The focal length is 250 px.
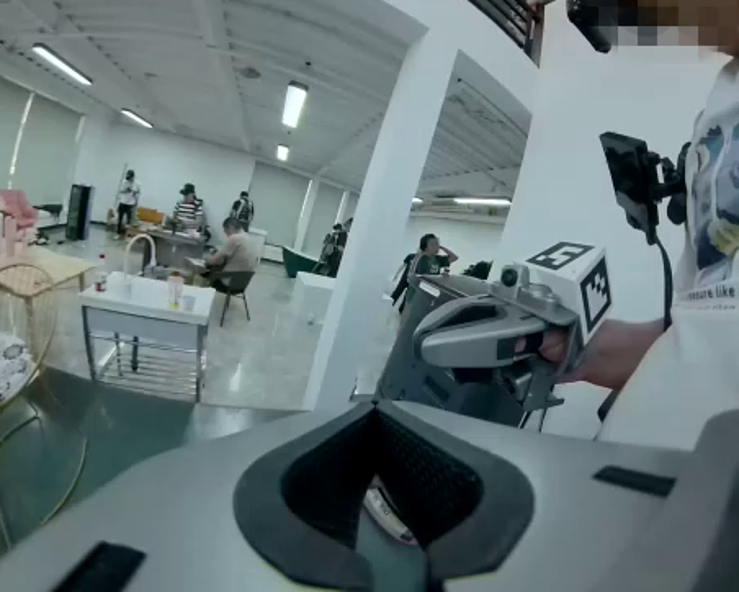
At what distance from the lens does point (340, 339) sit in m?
1.35

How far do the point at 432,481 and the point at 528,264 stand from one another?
20.5 centimetres

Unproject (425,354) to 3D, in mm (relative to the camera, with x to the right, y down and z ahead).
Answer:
(41, 43, 176)

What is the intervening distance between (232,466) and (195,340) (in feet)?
4.77

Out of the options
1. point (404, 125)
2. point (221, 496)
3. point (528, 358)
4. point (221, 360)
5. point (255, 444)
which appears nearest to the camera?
point (221, 496)

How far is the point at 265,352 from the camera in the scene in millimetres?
2438

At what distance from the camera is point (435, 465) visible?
2.79 inches

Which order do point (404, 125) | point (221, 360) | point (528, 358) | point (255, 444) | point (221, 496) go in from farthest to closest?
point (221, 360)
point (404, 125)
point (528, 358)
point (255, 444)
point (221, 496)

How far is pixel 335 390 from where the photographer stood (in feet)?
4.74

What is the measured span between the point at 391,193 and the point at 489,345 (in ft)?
3.81

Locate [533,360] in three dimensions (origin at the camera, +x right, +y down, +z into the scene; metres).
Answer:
(0.145, 0.058, 0.192)

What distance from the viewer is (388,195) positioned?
1186 millimetres

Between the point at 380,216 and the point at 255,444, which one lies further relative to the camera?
the point at 380,216

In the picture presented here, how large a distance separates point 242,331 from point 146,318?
5.514ft

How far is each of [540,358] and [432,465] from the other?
17.5cm

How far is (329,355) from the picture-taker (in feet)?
4.45

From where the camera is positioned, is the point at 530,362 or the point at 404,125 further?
the point at 404,125

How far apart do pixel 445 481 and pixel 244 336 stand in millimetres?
2915

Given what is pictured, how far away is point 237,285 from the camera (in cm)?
271.1

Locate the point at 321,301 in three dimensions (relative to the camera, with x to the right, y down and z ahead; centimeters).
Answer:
(-69.3, 8.5, 350.2)

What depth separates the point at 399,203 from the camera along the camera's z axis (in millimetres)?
1216

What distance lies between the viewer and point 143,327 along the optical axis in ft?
3.40

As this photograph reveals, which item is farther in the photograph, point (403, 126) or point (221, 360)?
point (221, 360)
